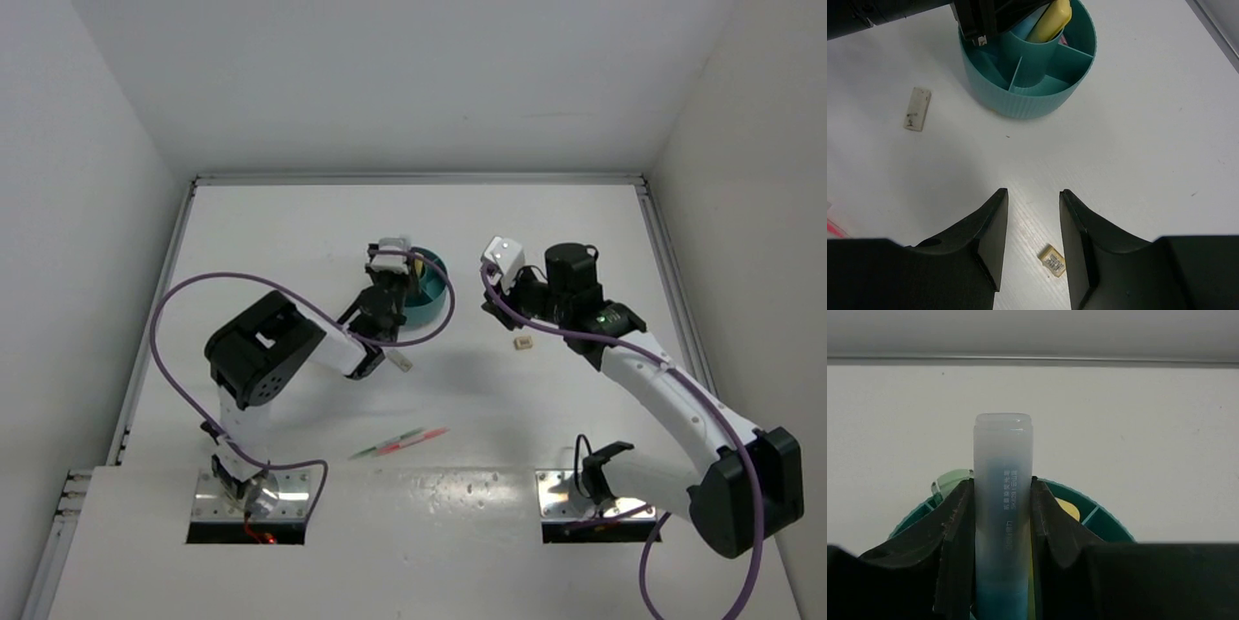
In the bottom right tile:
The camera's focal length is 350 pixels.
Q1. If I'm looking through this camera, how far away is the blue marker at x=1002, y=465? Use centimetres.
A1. About 13.5 cm

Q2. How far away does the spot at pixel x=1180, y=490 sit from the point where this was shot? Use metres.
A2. About 0.367 m

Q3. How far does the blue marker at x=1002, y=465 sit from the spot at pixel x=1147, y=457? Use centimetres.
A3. About 29.4 cm

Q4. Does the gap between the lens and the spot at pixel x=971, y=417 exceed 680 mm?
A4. Nope

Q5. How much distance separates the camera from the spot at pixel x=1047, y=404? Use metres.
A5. About 0.430 m

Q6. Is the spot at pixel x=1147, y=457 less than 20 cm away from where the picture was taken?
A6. Nope

